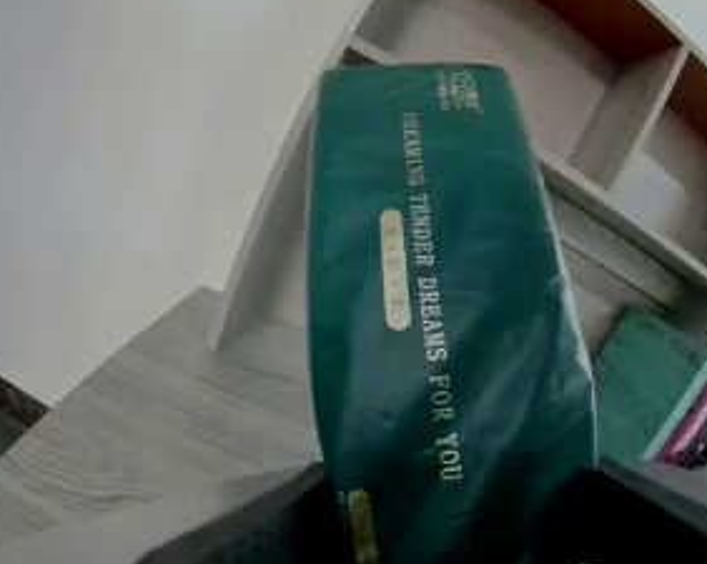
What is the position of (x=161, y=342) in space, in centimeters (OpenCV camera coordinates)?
(-19.5, 5.9, 38.3)

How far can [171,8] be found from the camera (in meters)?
0.421

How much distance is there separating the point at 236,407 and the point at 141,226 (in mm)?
300

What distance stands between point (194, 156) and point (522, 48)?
43.6 cm

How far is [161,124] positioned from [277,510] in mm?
510

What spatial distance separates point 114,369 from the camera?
0.318 metres

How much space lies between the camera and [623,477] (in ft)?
0.239

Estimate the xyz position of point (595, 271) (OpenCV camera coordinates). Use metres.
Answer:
(0.352, -0.016, 0.480)

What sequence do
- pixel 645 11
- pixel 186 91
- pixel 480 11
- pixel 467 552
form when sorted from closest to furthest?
pixel 467 552 → pixel 645 11 → pixel 480 11 → pixel 186 91

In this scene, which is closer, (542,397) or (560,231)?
(542,397)

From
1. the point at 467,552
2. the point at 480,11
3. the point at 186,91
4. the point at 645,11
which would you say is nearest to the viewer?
the point at 467,552

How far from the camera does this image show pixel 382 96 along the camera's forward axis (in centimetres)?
12.2

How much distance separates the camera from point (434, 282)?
9.9 centimetres

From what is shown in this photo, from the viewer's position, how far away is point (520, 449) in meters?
0.086

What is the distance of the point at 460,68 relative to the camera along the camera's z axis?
0.394 feet

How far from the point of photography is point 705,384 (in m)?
0.346

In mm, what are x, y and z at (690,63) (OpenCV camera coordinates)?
(370, -264, 286)

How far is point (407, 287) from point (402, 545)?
0.223 feet

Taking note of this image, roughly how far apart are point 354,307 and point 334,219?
2.7 cm

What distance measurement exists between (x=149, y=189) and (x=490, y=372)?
0.519 m

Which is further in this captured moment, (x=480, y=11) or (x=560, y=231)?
(x=560, y=231)

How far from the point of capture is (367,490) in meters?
0.090

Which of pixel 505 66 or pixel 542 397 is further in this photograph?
pixel 505 66
